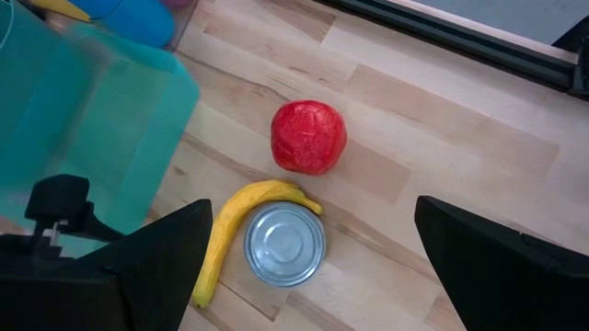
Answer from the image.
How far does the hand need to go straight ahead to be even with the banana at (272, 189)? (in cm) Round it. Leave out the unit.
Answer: 20
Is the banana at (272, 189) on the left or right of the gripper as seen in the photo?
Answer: left
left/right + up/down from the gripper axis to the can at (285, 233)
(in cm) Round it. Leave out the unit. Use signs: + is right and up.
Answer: (-2, -12)
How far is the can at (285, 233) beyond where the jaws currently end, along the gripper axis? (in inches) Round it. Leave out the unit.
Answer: 7
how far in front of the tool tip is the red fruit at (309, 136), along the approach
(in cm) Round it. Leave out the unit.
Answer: 17
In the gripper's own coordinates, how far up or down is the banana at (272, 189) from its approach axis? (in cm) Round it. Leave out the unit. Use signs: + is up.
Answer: -8
